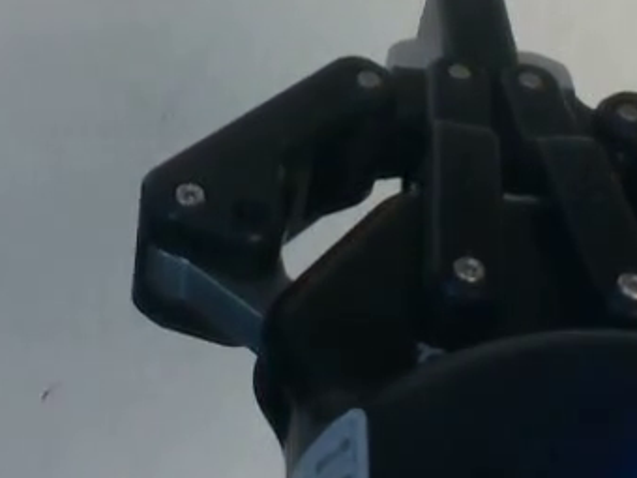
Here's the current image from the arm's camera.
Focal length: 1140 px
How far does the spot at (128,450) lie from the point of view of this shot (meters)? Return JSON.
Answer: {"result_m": 0.603}
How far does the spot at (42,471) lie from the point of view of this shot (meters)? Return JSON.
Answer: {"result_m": 0.609}
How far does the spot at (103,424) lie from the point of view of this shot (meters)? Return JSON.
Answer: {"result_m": 0.591}
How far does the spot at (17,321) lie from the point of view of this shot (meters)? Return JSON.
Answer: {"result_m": 0.547}
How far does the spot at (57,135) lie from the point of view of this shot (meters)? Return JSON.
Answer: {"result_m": 0.487}
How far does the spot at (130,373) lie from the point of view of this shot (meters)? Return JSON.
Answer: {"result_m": 0.570}
